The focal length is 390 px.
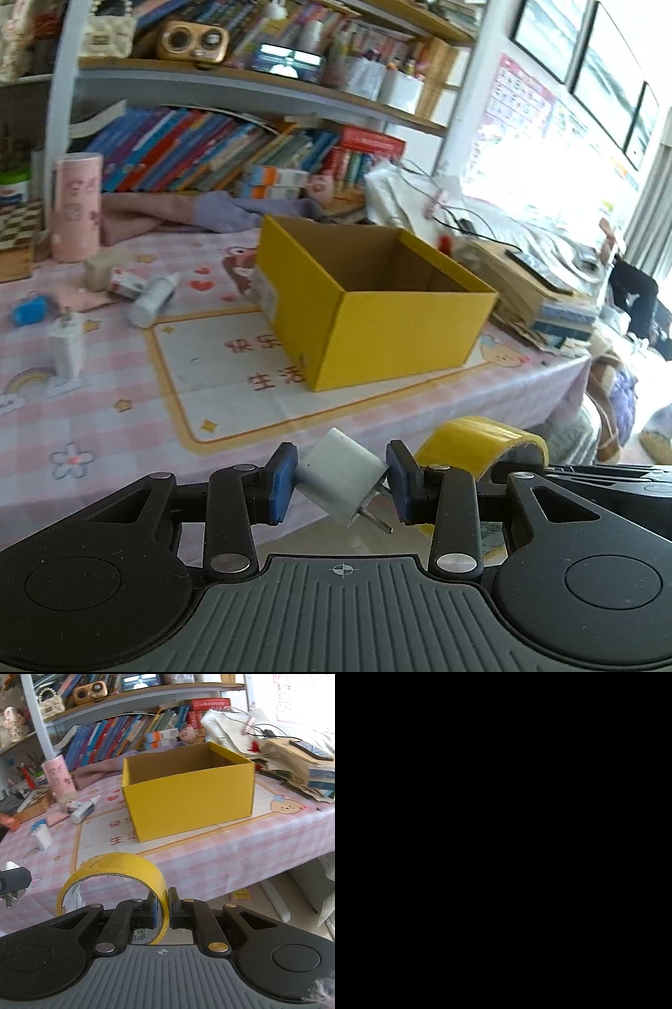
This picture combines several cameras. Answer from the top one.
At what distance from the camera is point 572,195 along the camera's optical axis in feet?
6.341

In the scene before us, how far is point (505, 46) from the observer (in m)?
1.109

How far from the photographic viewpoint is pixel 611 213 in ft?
7.779

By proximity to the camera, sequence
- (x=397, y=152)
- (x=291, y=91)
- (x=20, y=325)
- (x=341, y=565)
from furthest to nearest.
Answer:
(x=397, y=152), (x=291, y=91), (x=20, y=325), (x=341, y=565)

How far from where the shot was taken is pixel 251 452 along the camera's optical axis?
30.6 centimetres

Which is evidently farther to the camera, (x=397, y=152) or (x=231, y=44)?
(x=397, y=152)

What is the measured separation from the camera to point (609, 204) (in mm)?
2257

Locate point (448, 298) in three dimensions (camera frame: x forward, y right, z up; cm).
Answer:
(40.0, 12.0, 4.1)

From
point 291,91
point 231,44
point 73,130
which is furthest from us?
point 291,91

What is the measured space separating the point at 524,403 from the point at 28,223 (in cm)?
88.4

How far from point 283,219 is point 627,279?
2.686m

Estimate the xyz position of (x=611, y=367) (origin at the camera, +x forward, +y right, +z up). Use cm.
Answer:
(121.2, 106.1, -11.1)

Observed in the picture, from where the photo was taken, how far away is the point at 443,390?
45.0 cm

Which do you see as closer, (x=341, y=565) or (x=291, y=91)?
(x=341, y=565)

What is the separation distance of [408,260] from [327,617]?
0.569 metres

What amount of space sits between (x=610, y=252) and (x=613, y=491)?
2368 mm

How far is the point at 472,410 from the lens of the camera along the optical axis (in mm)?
478

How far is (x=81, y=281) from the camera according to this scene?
0.433m

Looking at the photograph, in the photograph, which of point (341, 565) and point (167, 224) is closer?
point (341, 565)

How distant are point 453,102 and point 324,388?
35.08 inches

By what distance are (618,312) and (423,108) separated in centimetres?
197.1

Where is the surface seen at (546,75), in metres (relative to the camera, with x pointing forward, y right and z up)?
(1.282, 0.947, 1.216)

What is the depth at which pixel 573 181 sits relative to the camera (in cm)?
186.1
